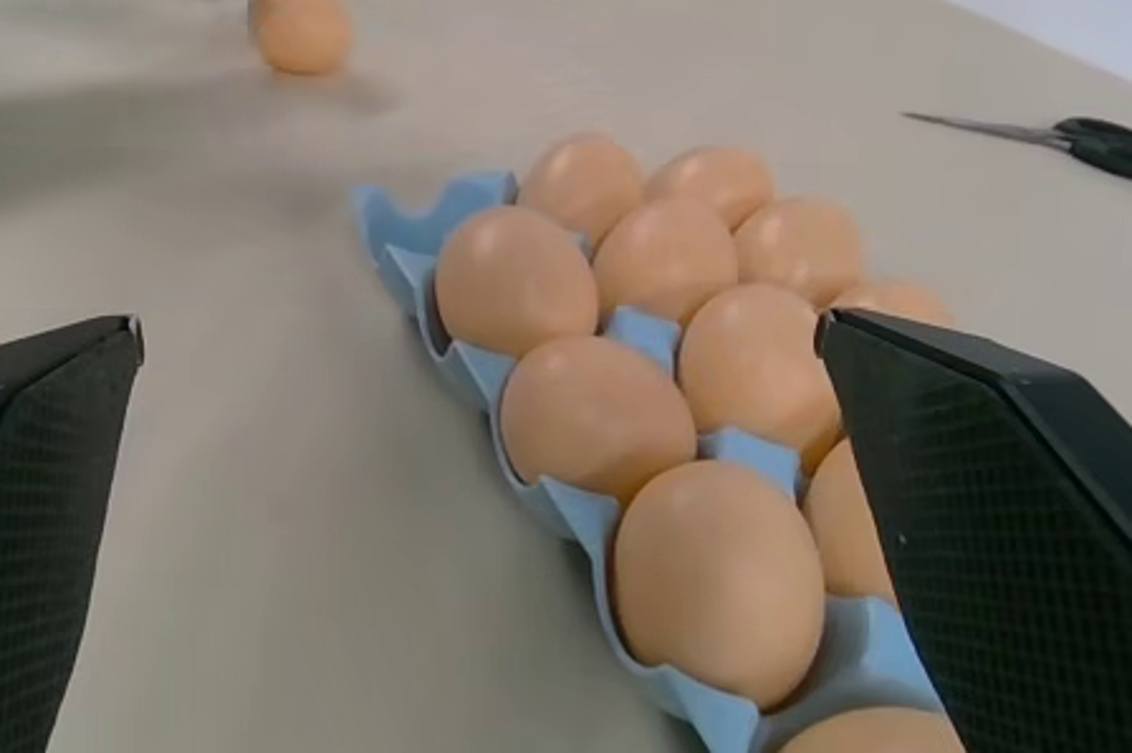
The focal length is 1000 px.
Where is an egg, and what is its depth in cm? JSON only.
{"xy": [304, 24], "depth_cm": 42.5}
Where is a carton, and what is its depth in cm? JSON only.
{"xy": [392, 228], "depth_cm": 30.2}
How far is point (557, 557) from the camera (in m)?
0.237
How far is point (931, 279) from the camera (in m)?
0.379
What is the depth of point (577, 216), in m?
0.300
